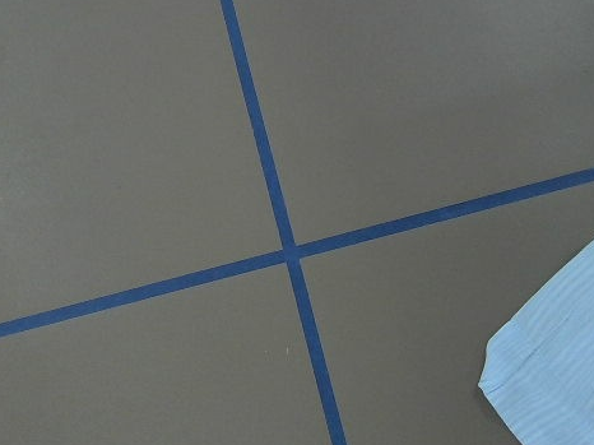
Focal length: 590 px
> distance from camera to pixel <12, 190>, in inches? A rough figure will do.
Maybe 18 in.
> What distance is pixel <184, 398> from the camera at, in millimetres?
Looks like 430 mm.
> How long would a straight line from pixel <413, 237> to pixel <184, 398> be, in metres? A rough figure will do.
Roughly 0.20 m in a straight line.
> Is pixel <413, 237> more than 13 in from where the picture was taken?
Yes
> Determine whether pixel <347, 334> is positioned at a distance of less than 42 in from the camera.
Yes
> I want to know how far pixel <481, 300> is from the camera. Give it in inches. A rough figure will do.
17 in or so.
